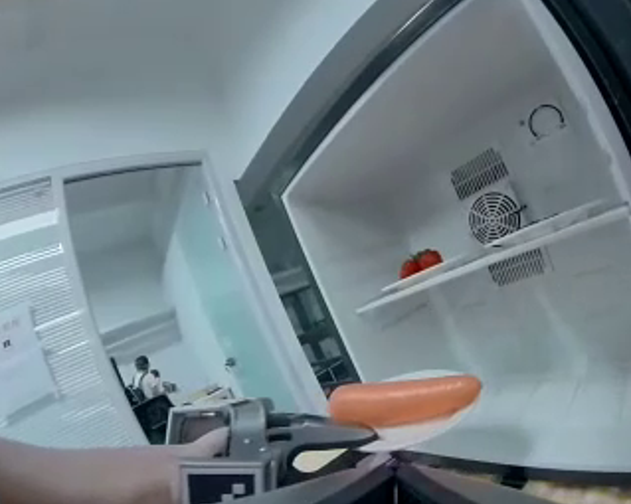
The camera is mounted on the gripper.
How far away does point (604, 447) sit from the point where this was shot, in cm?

It's about 14.6 centimetres away.

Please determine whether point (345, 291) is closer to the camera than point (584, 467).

no

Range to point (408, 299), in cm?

46.0 centimetres or so.

